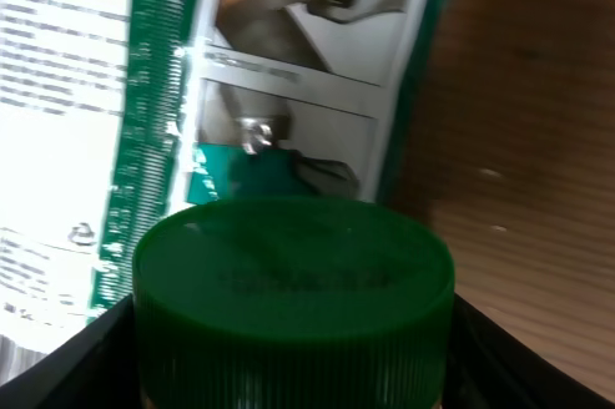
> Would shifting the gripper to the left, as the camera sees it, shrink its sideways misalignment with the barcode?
Yes.
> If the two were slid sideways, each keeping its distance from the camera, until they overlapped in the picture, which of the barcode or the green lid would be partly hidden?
The barcode.
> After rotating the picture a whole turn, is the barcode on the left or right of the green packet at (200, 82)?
Left.
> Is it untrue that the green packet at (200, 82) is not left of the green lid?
Yes.
